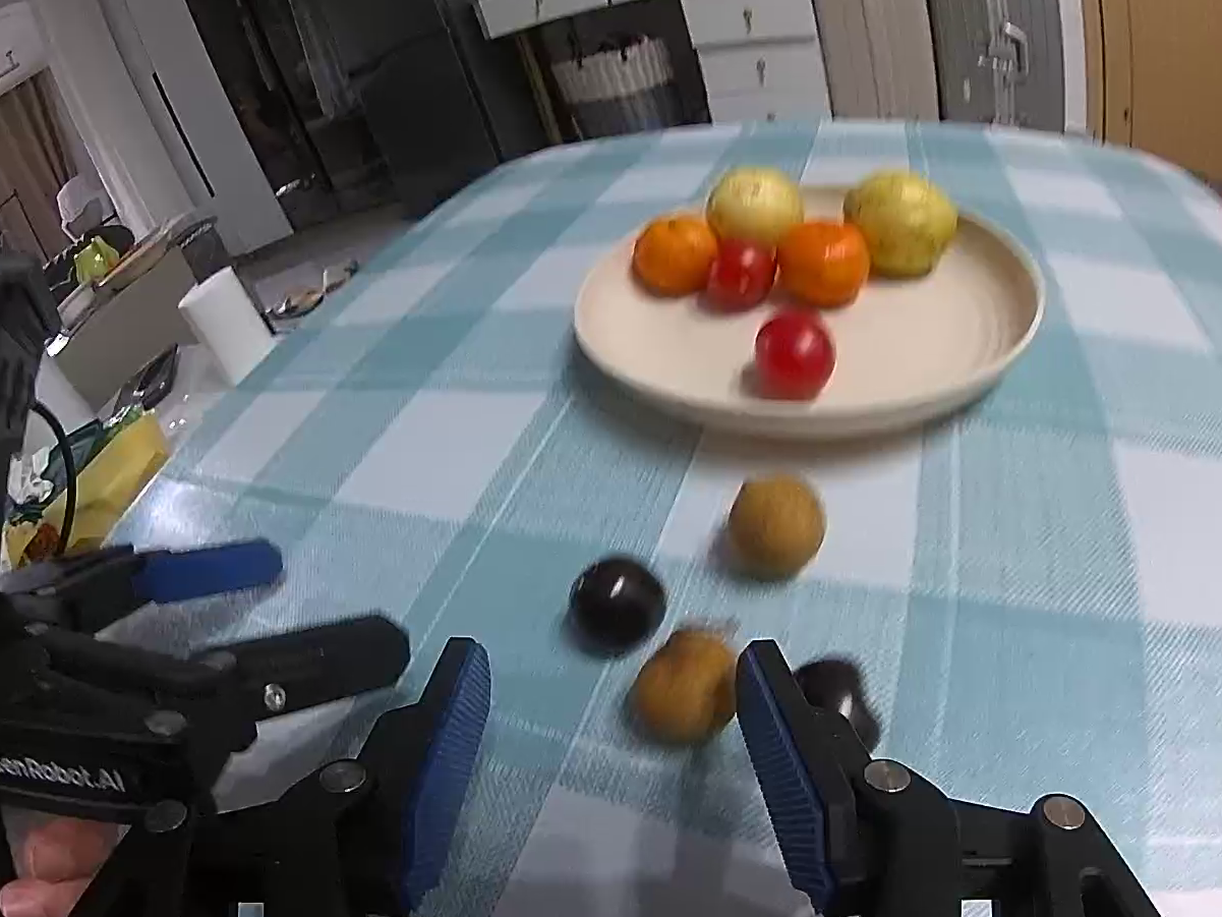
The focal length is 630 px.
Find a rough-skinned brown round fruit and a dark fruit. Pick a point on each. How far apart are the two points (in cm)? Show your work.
Rough-skinned brown round fruit: at (774, 523), depth ≈ 15.7 cm
Dark fruit: at (617, 602), depth ≈ 15.6 cm
Difference across the image ≈ 4.5 cm
Depth difference = 15.7 - 15.6 = 0.1 cm
Total distance = sqrt(difference across the image^2 + depth difference^2) = sqrt(4.5^2 + 0.1^2) = 4.5 cm
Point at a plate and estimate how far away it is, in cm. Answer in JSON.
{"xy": [927, 344], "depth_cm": 21.6}
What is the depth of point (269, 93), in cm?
189.9
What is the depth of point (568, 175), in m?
0.498
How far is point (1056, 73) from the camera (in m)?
0.947
